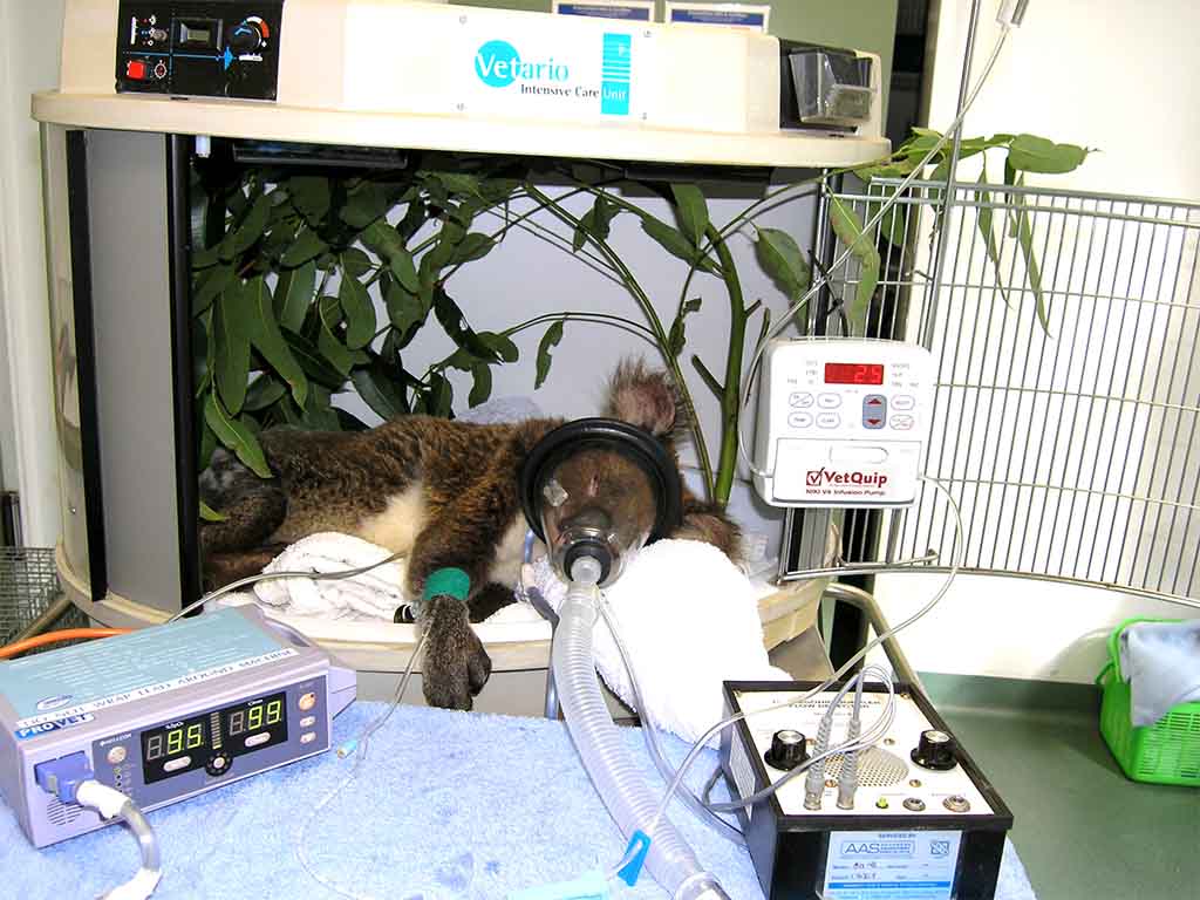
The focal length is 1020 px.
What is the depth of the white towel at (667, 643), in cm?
114.6
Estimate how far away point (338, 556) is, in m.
1.498
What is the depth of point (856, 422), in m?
1.076
